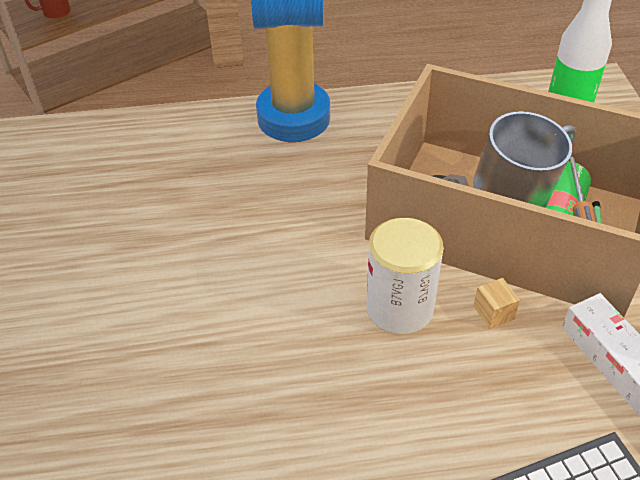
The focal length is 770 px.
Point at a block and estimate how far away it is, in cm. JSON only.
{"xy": [496, 303], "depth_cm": 81.0}
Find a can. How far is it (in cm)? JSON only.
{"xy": [403, 275], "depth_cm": 75.1}
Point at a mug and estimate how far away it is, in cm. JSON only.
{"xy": [526, 149], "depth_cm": 89.8}
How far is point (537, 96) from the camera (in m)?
0.912
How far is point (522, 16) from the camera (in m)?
2.401
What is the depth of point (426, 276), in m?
0.759
